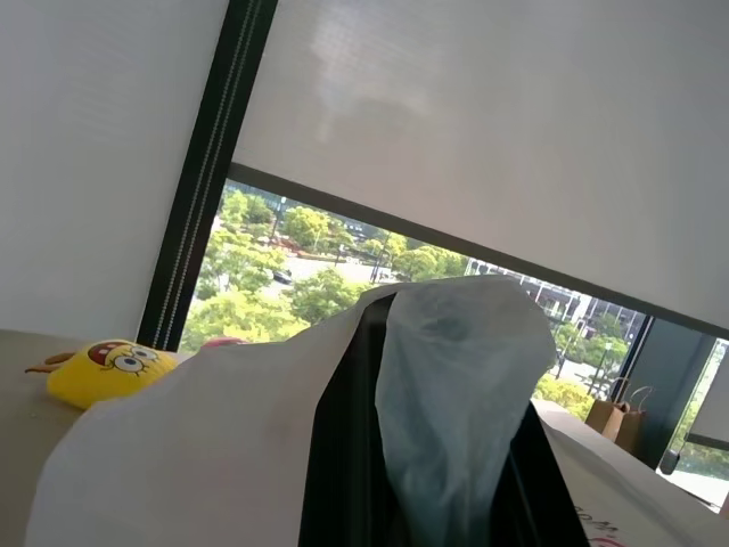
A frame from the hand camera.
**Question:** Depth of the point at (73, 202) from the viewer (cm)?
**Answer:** Maybe 55.3 cm.

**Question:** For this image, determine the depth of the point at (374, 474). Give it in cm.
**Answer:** It's roughly 6.0 cm from the lens.

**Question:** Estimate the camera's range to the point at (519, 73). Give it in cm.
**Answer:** Maybe 85.6 cm.

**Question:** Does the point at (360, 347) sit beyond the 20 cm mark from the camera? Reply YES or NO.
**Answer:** NO

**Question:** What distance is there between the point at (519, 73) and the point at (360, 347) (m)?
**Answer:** It comes to 0.918 m.

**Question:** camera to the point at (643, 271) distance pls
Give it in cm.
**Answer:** The camera is 107.5 cm from the point at (643, 271).

